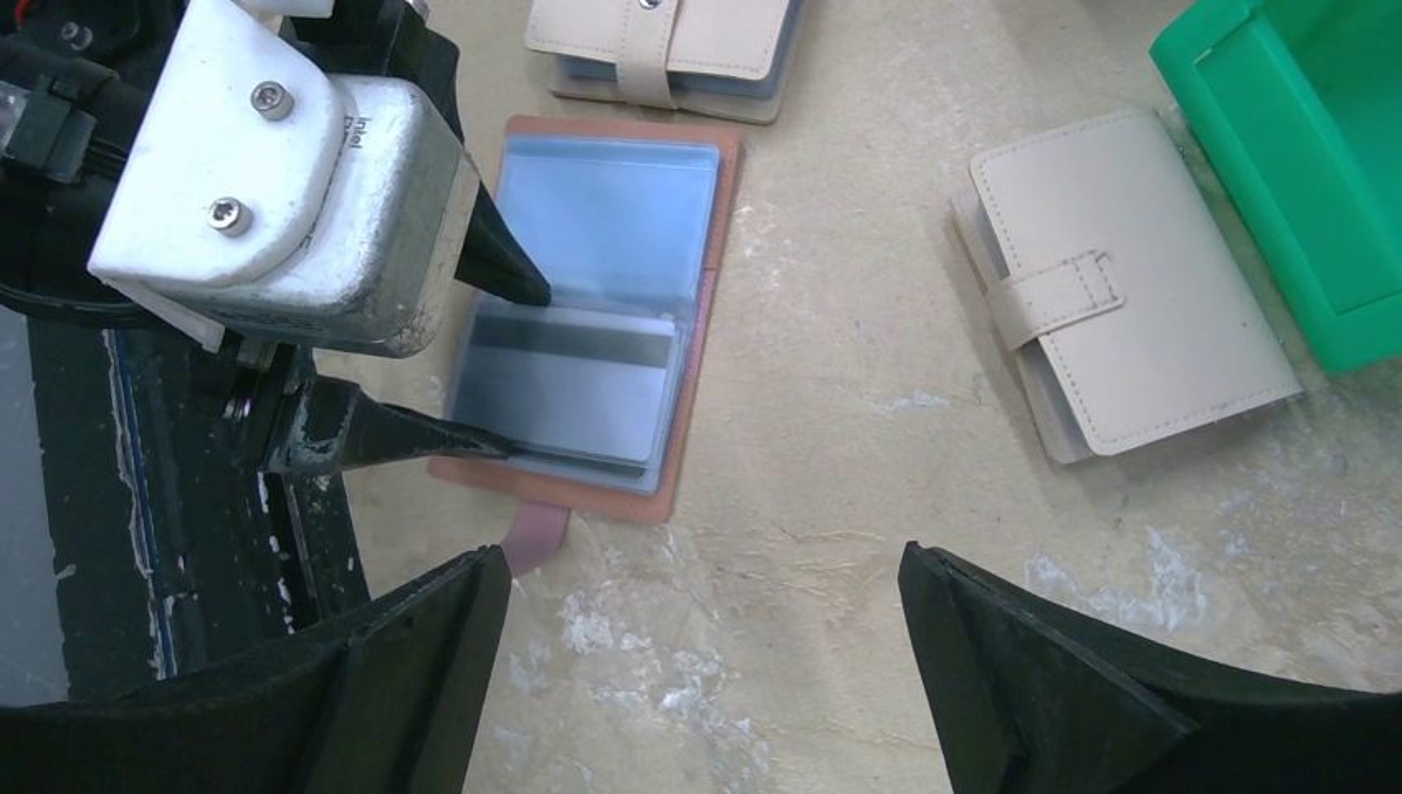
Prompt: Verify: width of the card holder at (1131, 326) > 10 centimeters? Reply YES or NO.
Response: NO

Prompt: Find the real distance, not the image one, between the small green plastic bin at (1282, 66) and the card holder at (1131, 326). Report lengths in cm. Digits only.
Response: 8.4

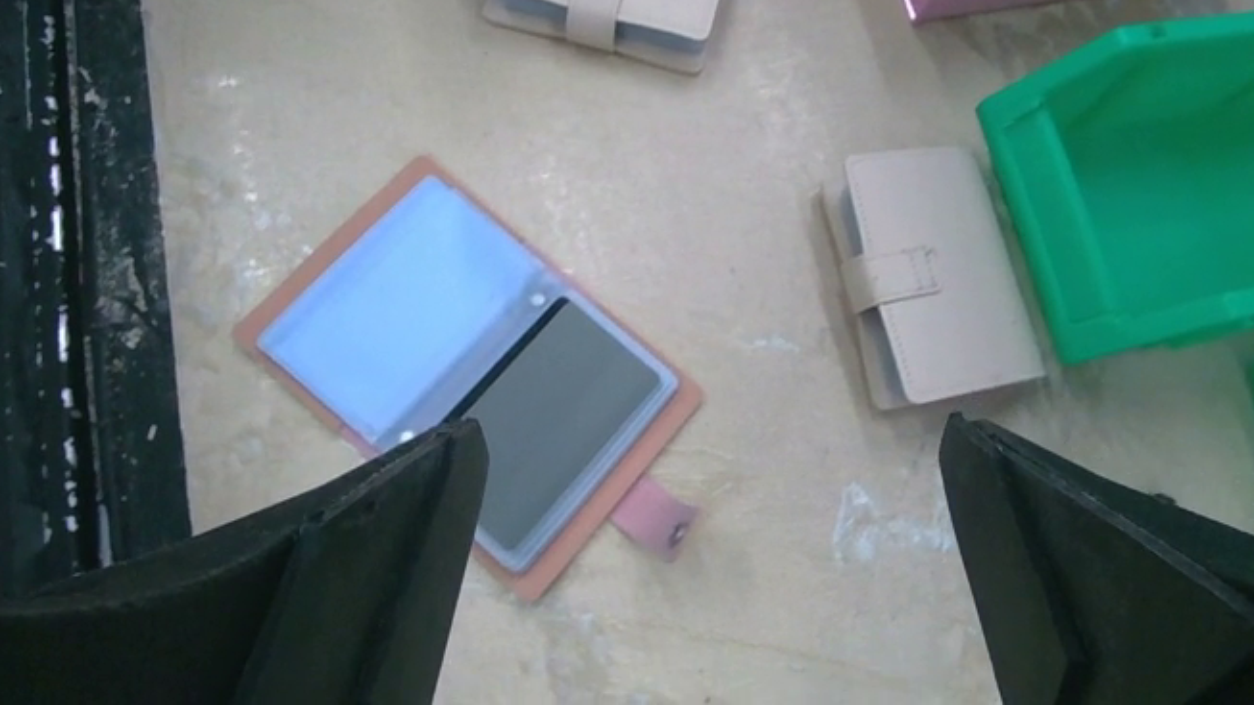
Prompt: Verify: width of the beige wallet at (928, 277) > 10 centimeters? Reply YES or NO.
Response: NO

